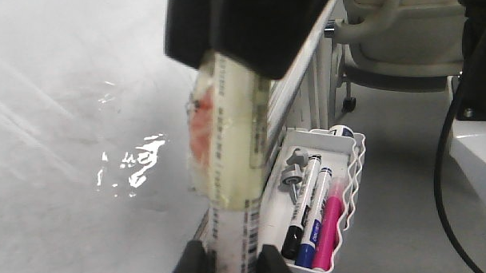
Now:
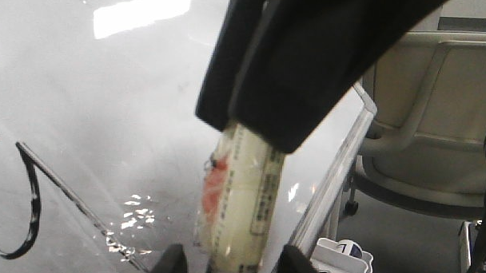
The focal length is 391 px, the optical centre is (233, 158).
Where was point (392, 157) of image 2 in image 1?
[378, 39]
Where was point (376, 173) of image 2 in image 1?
[365, 60]
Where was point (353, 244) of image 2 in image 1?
[344, 128]
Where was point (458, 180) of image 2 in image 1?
[448, 48]
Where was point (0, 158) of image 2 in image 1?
out of view
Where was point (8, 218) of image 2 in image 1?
out of view
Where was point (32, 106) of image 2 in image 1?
out of view
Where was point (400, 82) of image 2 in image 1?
out of view
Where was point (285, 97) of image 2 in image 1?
moved
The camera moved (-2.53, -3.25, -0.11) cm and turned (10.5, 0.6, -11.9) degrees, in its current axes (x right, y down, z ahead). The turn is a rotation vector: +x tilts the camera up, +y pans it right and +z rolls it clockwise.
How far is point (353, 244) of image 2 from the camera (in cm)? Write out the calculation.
In image 1: (344, 128)
Lens distortion: small
Corrected for the turn = (344, 128) rotated by (-10.5, -0.6, 11.9) degrees = (337, 223)
Shift in y = 223 - 244 = -21 px
Pixels from centre = 223 - 158 = 65 px
Depth = (focal length · move down - pixels from centre · move ahead) / shift = (391 · (-3.25) - 65 · (-0.11)) / (-21) = (-1270.75 - (-7.15)) / (-21) = -1263.6 / (-21) = 60.2 cm
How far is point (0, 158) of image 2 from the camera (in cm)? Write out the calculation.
In image 1: out of view, so can't triangulate
Depth by eye ≈ 16.9 cm
